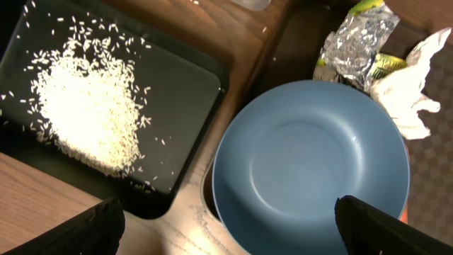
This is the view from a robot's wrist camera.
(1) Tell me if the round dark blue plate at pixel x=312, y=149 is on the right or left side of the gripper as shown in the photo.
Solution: Right
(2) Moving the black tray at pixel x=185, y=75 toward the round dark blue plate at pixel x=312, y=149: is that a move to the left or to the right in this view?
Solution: Right
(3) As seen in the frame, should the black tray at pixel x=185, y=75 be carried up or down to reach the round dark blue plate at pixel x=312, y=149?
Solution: Down
